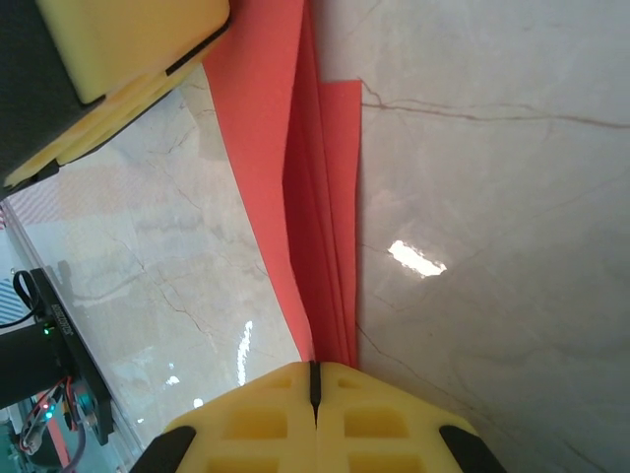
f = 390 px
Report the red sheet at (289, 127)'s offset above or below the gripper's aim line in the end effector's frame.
56 millimetres up
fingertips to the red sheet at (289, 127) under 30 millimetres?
no
